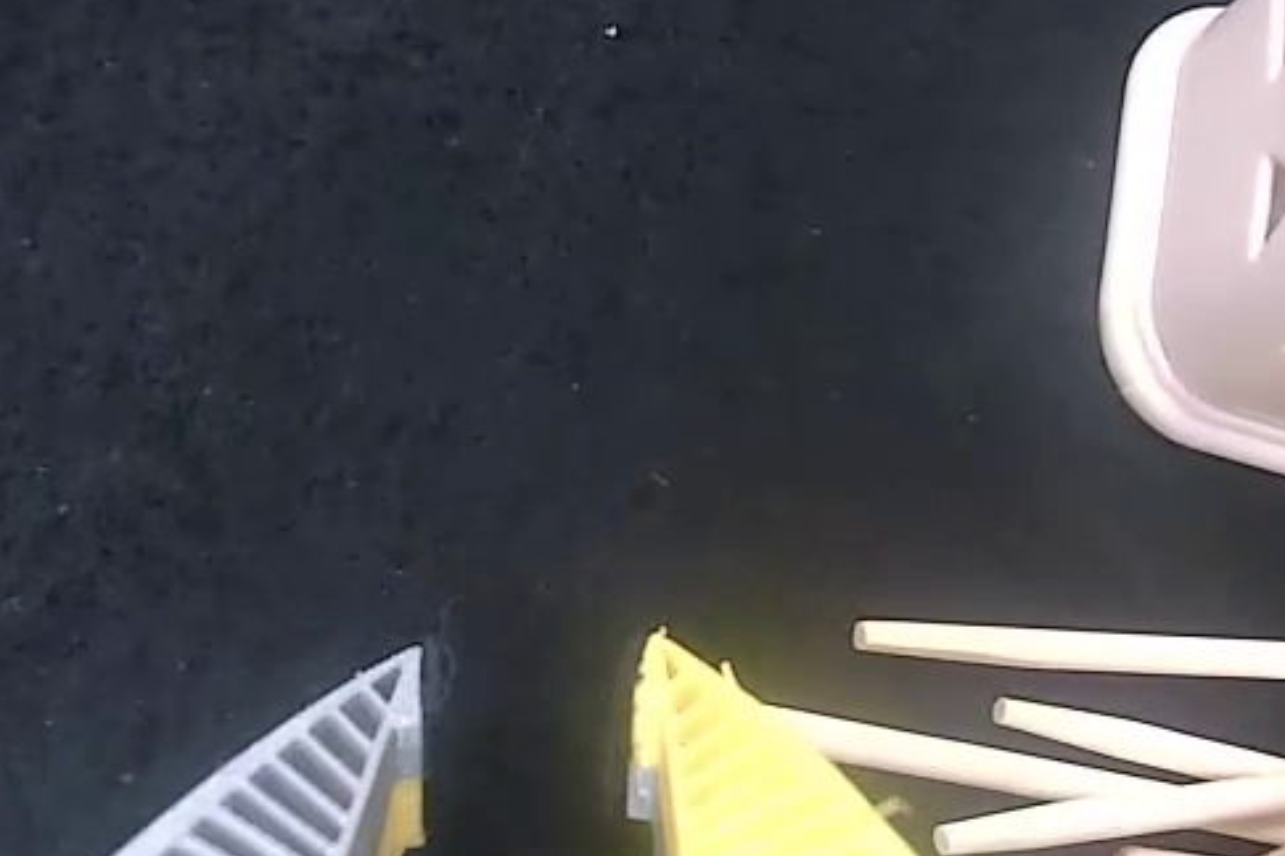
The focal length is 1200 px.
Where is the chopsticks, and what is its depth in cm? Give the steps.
Location: (1122, 743)
Opposite edges: (994, 707), (1258, 773)
Apparent size = √((1258 - 994)² + (773 - 707)²) = 272 px
Physical size ≈ 3.9 cm
Distance from the camera = focal length · physical size / apparent size = 1200 · 3.9 / 272 = 17.2 cm
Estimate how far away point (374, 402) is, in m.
0.154
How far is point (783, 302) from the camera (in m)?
0.168
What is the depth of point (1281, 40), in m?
0.150
